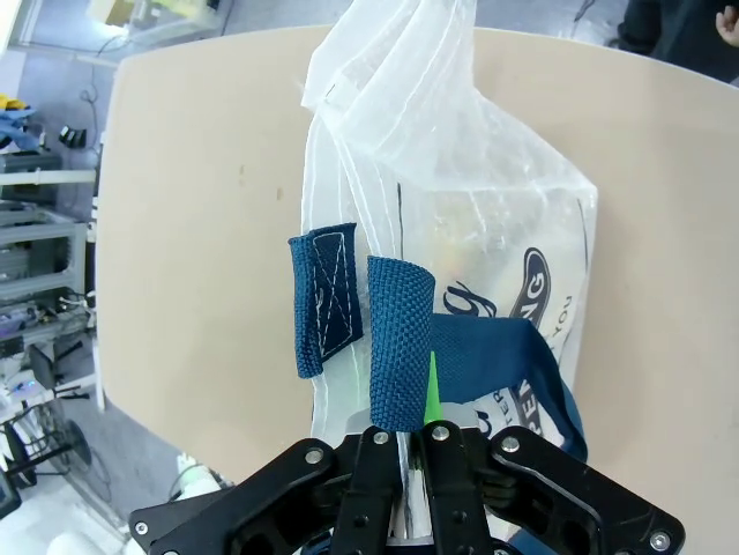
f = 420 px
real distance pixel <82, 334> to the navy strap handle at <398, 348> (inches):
112.3
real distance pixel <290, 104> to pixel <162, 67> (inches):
9.7
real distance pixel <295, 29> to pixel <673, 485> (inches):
24.9
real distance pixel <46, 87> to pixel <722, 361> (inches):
143.8
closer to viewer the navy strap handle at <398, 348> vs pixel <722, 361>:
navy strap handle at <398, 348>
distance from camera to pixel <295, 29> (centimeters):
39.8
